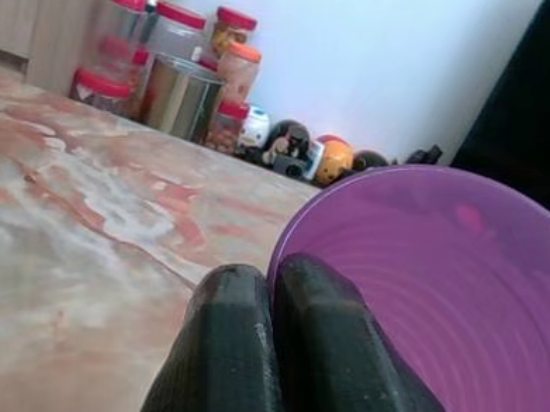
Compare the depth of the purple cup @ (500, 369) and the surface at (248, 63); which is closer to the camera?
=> purple cup @ (500, 369)
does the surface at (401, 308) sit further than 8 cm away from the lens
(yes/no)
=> Yes
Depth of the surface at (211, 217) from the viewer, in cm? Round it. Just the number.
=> 53
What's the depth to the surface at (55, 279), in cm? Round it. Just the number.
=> 34
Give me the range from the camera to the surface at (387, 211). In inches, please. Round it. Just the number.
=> 5
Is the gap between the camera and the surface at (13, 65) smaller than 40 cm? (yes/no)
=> No
